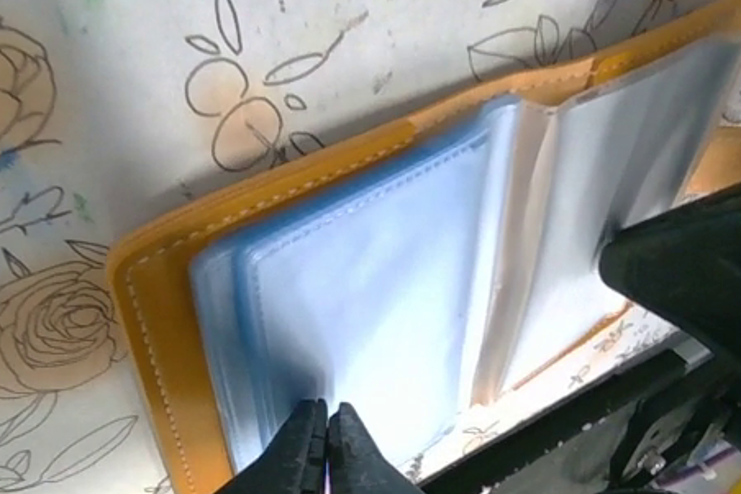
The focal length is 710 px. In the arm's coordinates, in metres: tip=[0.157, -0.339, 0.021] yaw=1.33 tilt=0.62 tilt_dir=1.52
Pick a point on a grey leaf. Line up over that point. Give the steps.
Grey leaf: pixel (105, 437)
Going straight down, the gripper lands at: (292, 380)
Gap right in the picture ≈ -0.041 m
Gap up in the picture ≈ 0.008 m (measured parallel to the ground, though from here the point appears below the landing spot)
Picture right, in the arm's axes = (cos(yaw), sin(yaw)) = (cos(1.33), sin(1.33)) = (0.238, 0.971)
Picture up, in the arm's axes = (-sin(yaw), cos(yaw)) = (-0.971, 0.238)
Move = gap right × picture right + gap up × picture up = -0.041 × (0.238, 0.971) + 0.008 × (-0.971, 0.238) = (-0.018, -0.038) m
Target = tip + move = (0.157, -0.339) + (-0.018, -0.038) = (0.139, -0.377) m
Length of the move = √((-0.018)² + (-0.038)²) = 0.042 m
Lined up before moving (within 0.02 m)? 0.042 ≥ 0.02, so no
